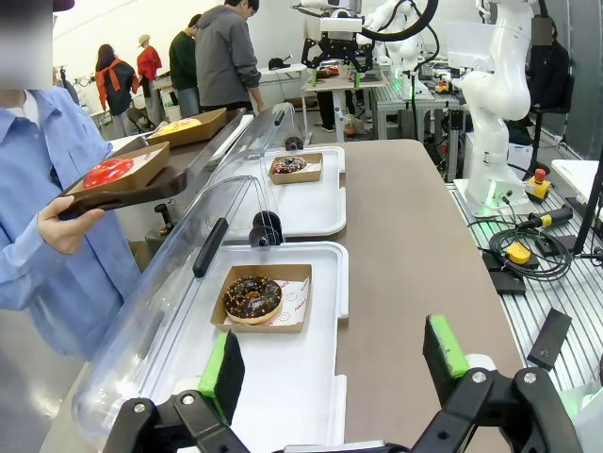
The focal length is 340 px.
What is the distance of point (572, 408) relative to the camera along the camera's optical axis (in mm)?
392

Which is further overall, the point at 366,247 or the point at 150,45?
the point at 150,45

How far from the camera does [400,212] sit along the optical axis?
723mm

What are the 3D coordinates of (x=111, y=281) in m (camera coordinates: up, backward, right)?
(-0.105, -0.631, -0.393)

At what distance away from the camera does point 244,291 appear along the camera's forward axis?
0.54 meters

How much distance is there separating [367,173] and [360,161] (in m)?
0.08

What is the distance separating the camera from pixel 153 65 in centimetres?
388.6

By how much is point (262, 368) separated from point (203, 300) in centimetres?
17.9

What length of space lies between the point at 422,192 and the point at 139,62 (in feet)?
14.63

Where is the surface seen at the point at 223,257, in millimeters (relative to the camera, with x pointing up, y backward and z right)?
(-49, -634, -146)

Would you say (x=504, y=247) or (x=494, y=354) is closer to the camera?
(x=494, y=354)

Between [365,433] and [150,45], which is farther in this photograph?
[150,45]

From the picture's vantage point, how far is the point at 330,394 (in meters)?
0.39

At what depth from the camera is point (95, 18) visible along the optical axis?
3984mm

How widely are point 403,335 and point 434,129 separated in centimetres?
281.3

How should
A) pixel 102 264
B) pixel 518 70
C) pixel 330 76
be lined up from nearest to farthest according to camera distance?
1. pixel 102 264
2. pixel 518 70
3. pixel 330 76

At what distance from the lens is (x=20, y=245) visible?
374 mm

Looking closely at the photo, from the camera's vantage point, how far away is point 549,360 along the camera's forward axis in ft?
1.60

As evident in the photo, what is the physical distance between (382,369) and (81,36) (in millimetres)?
6229

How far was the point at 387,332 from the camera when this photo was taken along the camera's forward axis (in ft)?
1.54

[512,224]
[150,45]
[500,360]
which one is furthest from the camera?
[150,45]

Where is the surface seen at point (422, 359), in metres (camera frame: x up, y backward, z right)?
(-0.173, -0.423, 0.165)

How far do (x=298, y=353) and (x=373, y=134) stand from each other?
247.6 centimetres
